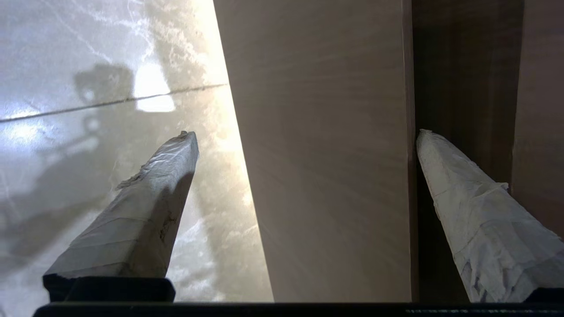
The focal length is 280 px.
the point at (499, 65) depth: 10.5 cm
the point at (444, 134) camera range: 12.3 cm
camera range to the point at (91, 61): 43.7 cm
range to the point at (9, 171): 42.0 cm
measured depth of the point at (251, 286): 65.4 cm
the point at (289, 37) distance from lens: 16.8 cm
